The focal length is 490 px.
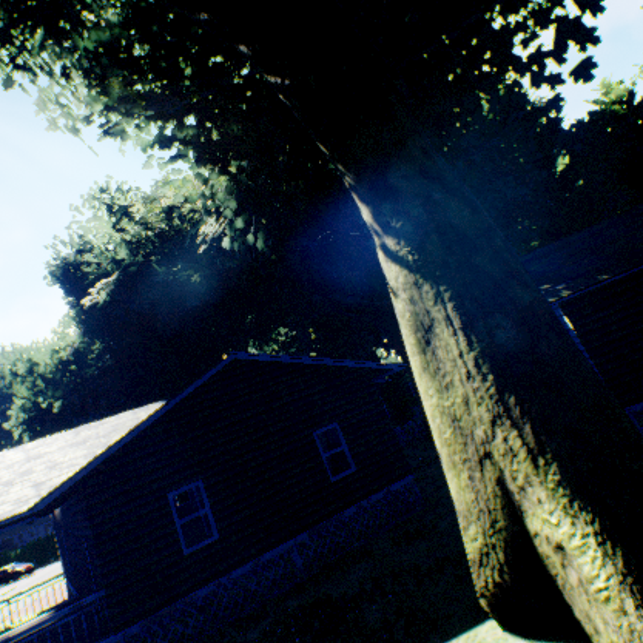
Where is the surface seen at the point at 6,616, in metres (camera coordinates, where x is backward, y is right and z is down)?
(-30.54, -19.20, 17.68)

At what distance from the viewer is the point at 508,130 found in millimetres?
23217

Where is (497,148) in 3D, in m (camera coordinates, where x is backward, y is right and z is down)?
(-23.62, 8.25, -8.30)

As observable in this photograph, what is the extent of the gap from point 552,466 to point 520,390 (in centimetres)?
104

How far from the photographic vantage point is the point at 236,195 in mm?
17663

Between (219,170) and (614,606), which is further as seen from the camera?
(219,170)

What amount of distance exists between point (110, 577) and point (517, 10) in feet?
70.0

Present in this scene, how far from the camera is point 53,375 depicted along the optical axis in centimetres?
2661

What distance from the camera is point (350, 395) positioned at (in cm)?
1810

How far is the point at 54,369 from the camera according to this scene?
2919 centimetres

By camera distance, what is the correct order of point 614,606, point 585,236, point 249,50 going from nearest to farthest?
point 614,606 < point 249,50 < point 585,236

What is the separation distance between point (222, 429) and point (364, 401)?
17.7 ft

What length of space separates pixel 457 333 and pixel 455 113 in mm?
14250

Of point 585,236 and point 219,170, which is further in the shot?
point 585,236

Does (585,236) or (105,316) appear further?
(105,316)

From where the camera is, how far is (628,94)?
54536 mm

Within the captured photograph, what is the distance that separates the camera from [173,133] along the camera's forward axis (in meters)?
17.6

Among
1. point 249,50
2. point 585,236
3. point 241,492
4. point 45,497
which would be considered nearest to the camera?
point 249,50

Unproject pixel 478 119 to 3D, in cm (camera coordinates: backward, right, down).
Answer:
(-1813, 574, -751)

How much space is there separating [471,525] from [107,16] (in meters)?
20.8

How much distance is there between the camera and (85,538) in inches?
565

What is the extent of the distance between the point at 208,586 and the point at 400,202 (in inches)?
440

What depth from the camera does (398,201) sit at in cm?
891
